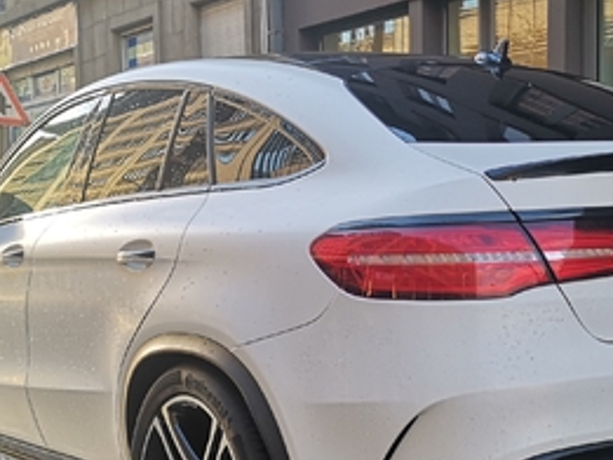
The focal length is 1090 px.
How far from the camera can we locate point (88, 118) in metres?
4.24

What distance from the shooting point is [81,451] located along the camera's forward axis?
12.4 feet

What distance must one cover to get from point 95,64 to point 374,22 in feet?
23.4

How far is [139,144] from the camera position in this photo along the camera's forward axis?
3776mm

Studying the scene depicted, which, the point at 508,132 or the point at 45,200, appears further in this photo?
the point at 45,200

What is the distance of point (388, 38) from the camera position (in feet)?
39.0

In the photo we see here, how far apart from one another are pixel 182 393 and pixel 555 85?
60.8 inches

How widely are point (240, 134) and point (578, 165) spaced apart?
43.3 inches

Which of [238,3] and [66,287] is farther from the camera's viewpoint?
[238,3]

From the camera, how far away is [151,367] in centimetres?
328

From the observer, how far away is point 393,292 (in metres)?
2.48

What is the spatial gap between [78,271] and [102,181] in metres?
0.38

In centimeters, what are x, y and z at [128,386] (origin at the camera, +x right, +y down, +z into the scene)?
(-54, 48, 337)

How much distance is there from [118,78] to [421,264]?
78.6 inches

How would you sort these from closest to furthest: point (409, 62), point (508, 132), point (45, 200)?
point (508, 132) → point (409, 62) → point (45, 200)

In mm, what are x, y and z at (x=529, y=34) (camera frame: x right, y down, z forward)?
(2059, -1808, 9927)

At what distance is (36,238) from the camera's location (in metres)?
4.09

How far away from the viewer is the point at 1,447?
14.6ft

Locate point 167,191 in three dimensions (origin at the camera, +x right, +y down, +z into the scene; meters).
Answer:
(-0.43, -0.12, 3.47)

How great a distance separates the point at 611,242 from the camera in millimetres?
2507

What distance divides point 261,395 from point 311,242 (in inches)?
16.3

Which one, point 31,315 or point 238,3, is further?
point 238,3

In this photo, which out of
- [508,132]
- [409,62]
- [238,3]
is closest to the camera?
[508,132]
